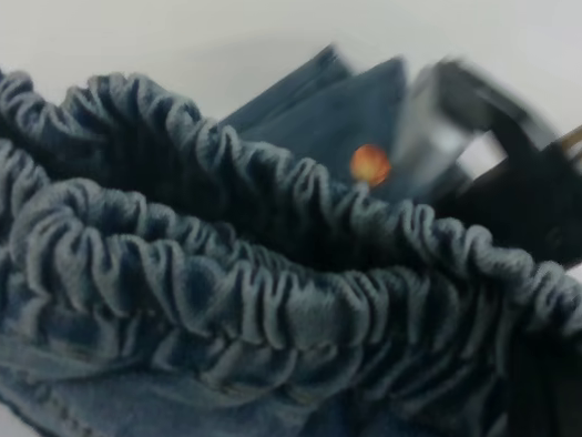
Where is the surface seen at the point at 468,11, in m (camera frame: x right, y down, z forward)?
(0.129, -0.151, 0.495)

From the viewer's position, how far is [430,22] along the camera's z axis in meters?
0.478

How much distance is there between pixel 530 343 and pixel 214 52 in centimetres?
32.4

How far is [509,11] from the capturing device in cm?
51.1

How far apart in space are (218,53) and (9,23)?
111 millimetres

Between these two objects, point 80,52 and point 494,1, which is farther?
point 494,1

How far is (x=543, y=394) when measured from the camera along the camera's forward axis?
4.03 inches

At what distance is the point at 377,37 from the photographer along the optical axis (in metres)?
0.456

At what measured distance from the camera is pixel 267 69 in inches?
16.33

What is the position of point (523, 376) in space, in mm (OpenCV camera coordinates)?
(39, 27, 113)

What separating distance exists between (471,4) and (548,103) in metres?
0.092

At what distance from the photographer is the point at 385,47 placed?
455mm

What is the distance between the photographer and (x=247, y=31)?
16.51 inches

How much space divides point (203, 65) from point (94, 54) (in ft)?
0.195

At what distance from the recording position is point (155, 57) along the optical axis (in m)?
0.390

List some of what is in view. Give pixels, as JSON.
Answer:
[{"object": "ruffled waistband", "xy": [235, 288]}]
